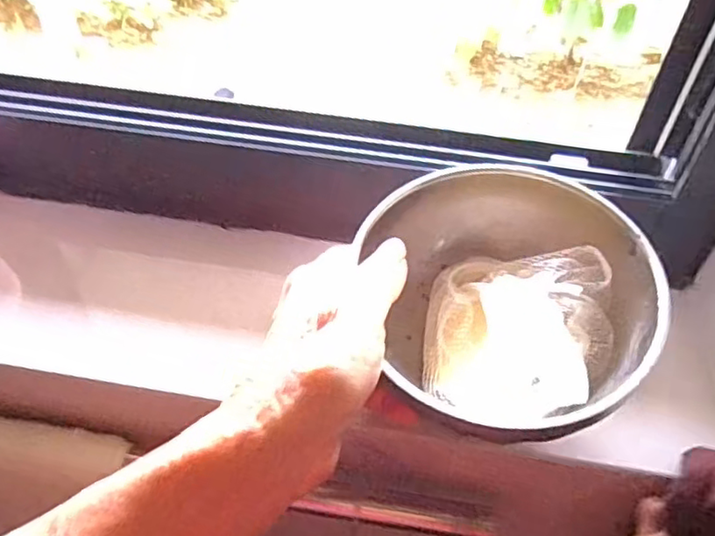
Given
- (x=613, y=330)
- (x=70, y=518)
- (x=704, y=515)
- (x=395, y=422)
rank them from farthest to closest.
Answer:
(x=395, y=422) → (x=613, y=330) → (x=704, y=515) → (x=70, y=518)

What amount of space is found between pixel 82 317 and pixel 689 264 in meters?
0.416

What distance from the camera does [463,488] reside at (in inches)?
13.20

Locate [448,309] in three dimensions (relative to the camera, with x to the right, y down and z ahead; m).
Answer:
(0.044, 0.020, 0.303)

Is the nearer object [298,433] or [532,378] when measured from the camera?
[298,433]

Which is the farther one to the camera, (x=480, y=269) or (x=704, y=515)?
(x=480, y=269)

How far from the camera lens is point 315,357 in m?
0.219

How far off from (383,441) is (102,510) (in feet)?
0.520

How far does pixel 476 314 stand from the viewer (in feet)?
0.971

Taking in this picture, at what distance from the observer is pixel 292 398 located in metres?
0.210

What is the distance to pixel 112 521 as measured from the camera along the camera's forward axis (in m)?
0.198

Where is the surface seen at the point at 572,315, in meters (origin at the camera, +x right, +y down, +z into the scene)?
(0.099, 0.022, 0.289)

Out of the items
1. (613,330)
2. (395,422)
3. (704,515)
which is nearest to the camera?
(704,515)

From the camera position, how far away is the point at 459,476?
1.097 ft

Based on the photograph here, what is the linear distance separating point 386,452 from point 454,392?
8.1 cm

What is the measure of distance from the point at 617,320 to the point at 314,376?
159 mm

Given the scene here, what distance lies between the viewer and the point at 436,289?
31.3 centimetres

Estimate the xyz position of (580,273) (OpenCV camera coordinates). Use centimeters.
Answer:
(10.4, 0.3, 29.3)

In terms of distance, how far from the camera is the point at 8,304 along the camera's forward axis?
17.32 inches

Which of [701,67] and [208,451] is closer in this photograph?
[208,451]

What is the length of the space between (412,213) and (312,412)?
0.449 ft

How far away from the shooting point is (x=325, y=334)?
0.749 ft

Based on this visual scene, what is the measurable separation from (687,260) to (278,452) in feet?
0.922
